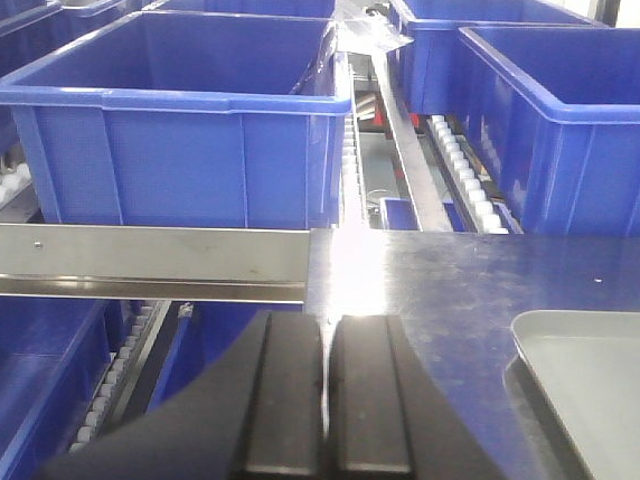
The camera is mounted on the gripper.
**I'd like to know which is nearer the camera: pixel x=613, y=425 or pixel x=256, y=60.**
pixel x=613, y=425

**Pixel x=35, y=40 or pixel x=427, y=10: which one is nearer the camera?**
pixel x=35, y=40

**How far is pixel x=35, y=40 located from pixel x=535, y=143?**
0.746 meters

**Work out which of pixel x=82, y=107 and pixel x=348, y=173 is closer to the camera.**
pixel x=82, y=107

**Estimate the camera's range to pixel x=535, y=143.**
0.597 meters

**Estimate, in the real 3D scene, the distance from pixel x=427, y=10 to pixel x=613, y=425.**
1.226 meters

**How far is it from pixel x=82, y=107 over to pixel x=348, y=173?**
0.382 meters

